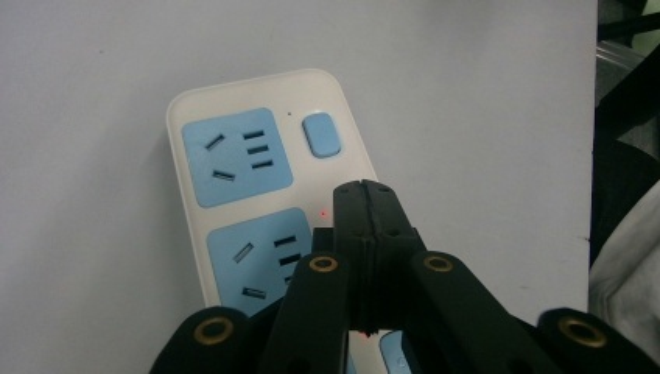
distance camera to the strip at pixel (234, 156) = 0.124 meters
